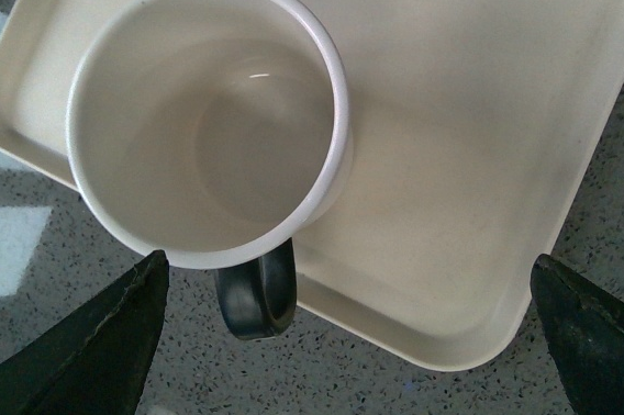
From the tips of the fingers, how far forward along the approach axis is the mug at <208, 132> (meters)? 0.13 meters
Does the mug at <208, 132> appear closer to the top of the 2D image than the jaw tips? Yes
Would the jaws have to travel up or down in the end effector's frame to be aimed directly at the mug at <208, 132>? Down
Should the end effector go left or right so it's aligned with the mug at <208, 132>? Left
